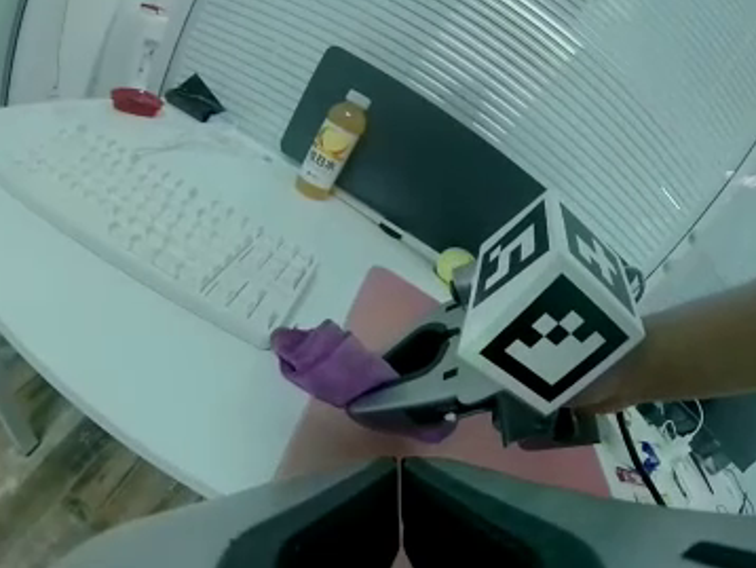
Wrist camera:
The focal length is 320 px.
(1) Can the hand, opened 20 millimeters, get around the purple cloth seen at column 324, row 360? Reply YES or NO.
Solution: NO
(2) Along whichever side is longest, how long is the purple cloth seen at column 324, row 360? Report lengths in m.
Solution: That's around 0.076 meters.
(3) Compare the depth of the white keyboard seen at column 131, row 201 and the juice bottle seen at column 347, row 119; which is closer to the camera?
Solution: Going with the white keyboard.
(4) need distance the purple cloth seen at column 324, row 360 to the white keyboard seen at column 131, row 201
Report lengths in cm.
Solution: I get 23.9 centimeters.
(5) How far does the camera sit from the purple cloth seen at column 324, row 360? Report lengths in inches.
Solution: The camera is 8.6 inches from the purple cloth seen at column 324, row 360.
